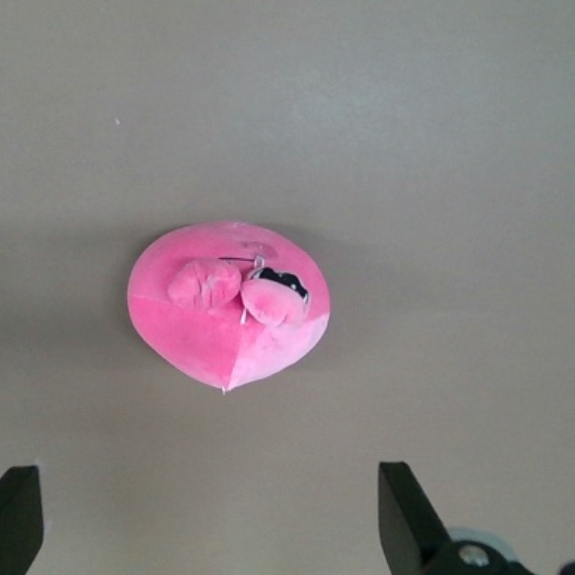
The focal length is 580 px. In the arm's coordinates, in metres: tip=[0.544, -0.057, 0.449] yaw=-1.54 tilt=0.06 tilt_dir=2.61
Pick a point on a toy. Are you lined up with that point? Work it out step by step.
Toy: pixel (230, 300)
Spot straight below the gripper: (243, 276)
Error right in the picture ≈ -0.011 m
Error up in the picture ≈ -0.019 m
Picture right, in the arm's axes = (cos(yaw), sin(yaw)) = (cos(-1.54), sin(-1.54)) = (0.031, -1.000)
Picture up, in the arm's axes = (-sin(yaw), cos(yaw)) = (1.000, 0.031)
Move = error right × picture right + error up × picture up = -0.011 × (0.031, -1.000) + (-0.019) × (1.000, 0.031) = (-0.019, 0.010) m
Goal = tip + move = (0.544, -0.057) + (-0.019, 0.010) = (0.525, -0.047) m
Distance to move = √((-0.019)² + 0.010²) = 0.021 m
Lined up (within 0.02 m)? 0.021 ≥ 0.02, so no
